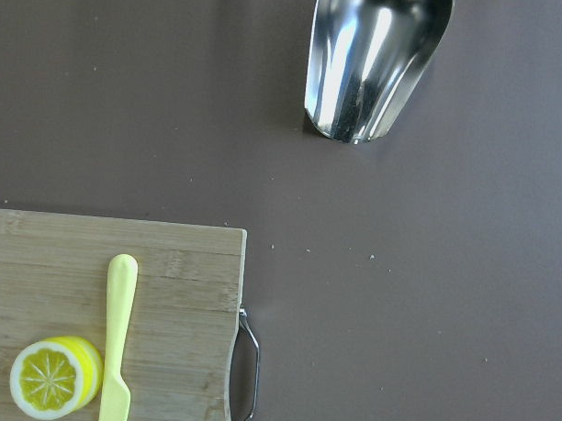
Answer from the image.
### How far is the metal scoop at pixel <374, 58> from where the picture was taken, in centimeters? Round it. Spell it out.
Thirty-three centimetres.

### Measure the straight-line distance from the spot at pixel <330, 95> to the metal scoop at pixel <374, 58>. Measure in centimeters. Round it. Spell it out.
Four centimetres.

### Would you say the spot at pixel <177, 182> is behind the spot at pixel <451, 8>, depth-wise, from the camera's view?
Yep.

### How much distance lies between the spot at pixel <177, 182> and the spot at pixel <28, 196>, point to point, in centimeters? Round it. Spell it out.
Thirteen centimetres.

### What's the distance to the spot at pixel <336, 50> from the camera position, in centimeters? Round it. Spell it out.
Thirty-three centimetres.

### Determine whether the spot at pixel <22, 330> is located at a distance greater than 60 centimetres from the camera.
Nope.

### Measure the spot at pixel <364, 207> to the spot at pixel <451, 8>, straight line. Measure in centimeters. Round it. Spell it out.
Sixteen centimetres.

